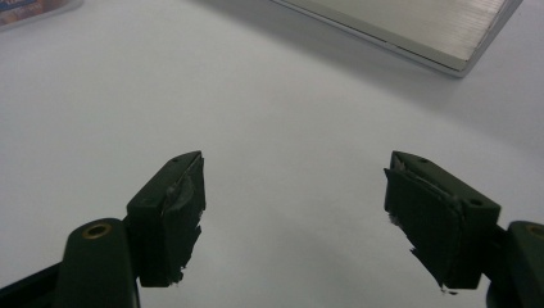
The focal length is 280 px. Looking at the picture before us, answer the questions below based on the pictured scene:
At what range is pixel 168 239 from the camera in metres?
0.068

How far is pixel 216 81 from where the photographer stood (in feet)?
0.740

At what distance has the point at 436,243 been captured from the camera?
0.246 ft

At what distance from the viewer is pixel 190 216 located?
0.083 metres

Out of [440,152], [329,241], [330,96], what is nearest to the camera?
[329,241]

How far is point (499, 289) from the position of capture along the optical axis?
6.4cm

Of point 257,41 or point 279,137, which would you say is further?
point 257,41

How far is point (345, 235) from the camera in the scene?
0.520 ft

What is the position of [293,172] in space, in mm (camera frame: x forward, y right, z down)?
(180, 14, 12)

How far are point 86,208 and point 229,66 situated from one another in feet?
0.484

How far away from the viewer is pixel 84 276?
51mm

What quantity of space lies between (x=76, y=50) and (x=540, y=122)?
0.372 metres

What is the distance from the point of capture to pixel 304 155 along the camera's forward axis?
0.186m

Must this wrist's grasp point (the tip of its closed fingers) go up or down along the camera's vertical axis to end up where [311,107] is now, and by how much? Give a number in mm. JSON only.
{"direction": "up", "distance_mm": 41}

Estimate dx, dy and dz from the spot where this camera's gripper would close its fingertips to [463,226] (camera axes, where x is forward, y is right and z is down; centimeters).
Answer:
(-4.6, 3.8, 1.1)

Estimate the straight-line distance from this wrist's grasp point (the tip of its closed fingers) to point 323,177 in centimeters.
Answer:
7.0

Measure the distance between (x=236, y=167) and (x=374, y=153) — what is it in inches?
3.58

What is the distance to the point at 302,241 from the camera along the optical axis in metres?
0.158

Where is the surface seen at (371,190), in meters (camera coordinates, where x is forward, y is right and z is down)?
(0.171, 0.061, 0.023)

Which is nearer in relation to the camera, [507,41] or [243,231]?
[243,231]

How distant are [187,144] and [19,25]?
234mm

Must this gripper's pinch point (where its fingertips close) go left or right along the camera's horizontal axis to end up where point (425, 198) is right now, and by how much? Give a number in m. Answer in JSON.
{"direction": "right", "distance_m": 0.035}

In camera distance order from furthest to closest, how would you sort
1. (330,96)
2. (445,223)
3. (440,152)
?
(330,96) → (440,152) → (445,223)

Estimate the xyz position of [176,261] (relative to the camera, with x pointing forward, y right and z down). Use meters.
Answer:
(0.072, -0.025, 0.028)

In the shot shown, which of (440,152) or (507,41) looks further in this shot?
(507,41)

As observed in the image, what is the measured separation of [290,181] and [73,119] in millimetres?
172
